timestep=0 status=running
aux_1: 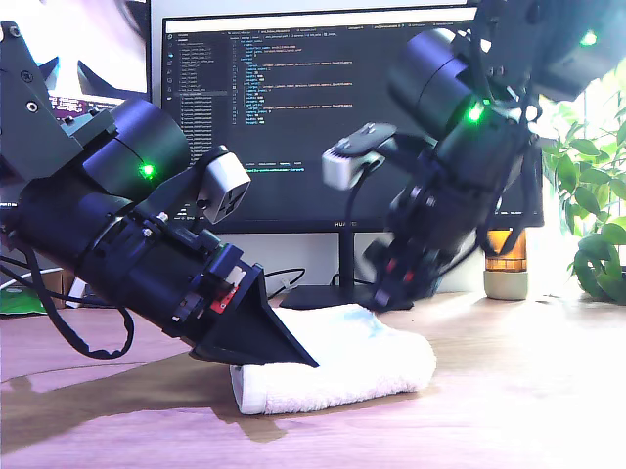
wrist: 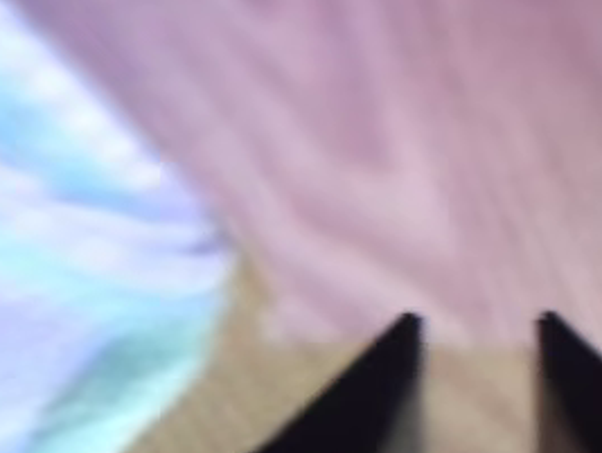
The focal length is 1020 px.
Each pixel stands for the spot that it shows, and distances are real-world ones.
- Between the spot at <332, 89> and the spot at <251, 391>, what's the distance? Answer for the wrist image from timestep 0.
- 5 cm
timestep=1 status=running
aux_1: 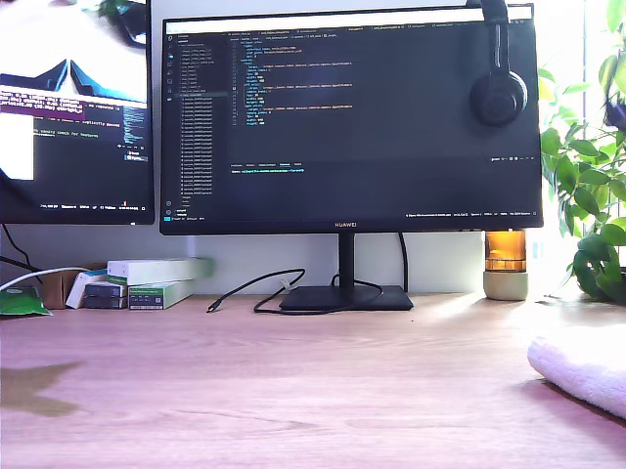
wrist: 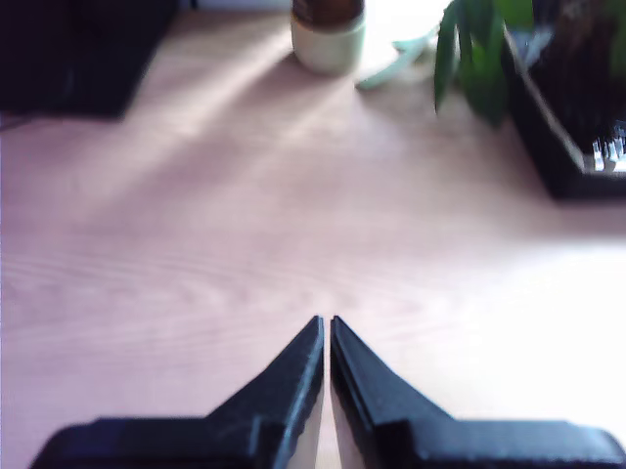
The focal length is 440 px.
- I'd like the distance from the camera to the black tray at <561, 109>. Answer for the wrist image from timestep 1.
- 32 cm
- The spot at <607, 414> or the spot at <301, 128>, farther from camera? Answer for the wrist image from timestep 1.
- the spot at <301, 128>
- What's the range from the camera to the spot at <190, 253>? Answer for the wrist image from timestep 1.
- 28 cm
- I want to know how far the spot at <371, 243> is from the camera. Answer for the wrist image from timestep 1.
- 29 cm
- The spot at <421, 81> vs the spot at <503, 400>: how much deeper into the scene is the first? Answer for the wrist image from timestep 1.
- 15 cm
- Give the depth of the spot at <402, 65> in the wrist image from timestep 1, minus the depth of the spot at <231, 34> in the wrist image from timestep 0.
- 21 cm
